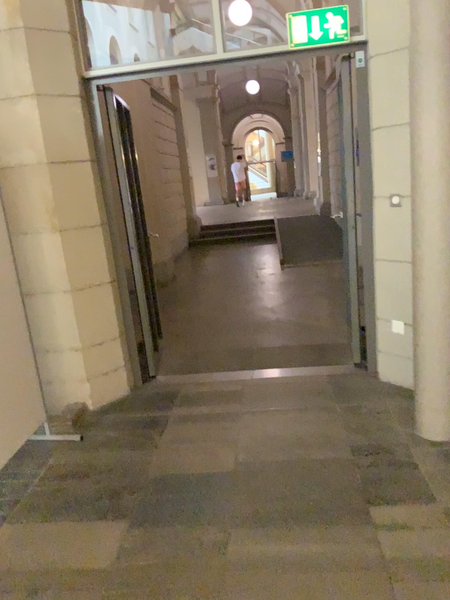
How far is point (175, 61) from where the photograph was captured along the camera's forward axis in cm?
318

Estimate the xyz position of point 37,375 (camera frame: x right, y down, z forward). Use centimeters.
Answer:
(-124, 51, 327)

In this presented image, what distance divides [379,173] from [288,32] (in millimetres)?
1050

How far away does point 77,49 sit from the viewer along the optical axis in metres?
3.15

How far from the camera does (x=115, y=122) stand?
3.58 meters

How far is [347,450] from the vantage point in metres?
2.61

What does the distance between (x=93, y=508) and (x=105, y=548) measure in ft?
0.95

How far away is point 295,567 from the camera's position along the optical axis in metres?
1.88

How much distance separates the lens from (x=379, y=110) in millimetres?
2988

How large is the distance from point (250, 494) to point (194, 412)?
972 millimetres

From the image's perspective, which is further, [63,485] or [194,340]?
[194,340]

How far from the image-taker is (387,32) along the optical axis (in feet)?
9.33

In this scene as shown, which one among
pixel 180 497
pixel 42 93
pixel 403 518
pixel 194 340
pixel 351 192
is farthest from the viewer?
pixel 194 340

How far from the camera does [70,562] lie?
2.01m

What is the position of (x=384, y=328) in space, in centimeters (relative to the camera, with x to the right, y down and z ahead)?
(103, 20, 325)

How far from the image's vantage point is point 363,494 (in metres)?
2.25

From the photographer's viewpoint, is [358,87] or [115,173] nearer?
[358,87]

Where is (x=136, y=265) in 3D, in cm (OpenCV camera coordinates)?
(-67, -25, 368)

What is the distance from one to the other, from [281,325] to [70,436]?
232 centimetres

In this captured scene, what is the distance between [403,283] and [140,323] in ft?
6.22

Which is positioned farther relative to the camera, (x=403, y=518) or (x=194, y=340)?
(x=194, y=340)

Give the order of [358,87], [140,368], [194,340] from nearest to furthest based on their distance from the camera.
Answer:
[358,87]
[140,368]
[194,340]

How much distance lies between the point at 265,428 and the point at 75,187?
6.31 feet
